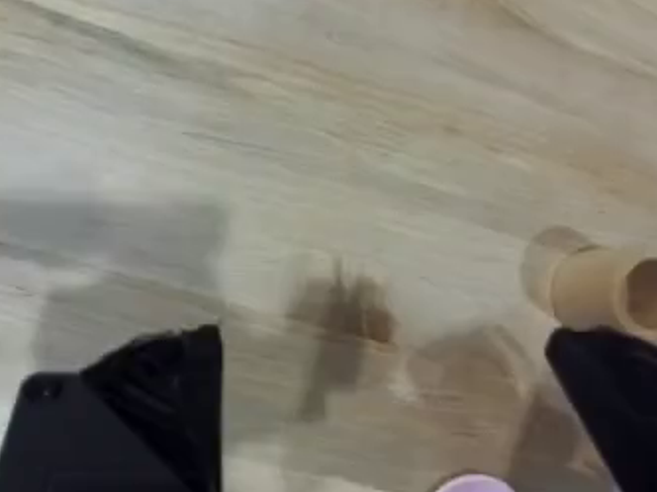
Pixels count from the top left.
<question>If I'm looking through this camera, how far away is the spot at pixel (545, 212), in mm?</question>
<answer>514 mm</answer>
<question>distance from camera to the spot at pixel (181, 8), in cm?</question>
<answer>43.7 cm</answer>
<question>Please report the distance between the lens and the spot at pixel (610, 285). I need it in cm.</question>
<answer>46.3 cm</answer>
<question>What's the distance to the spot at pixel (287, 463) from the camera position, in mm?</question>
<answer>445 mm</answer>
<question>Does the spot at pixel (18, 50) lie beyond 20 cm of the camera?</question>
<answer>yes</answer>
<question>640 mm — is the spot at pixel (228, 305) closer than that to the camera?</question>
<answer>yes</answer>
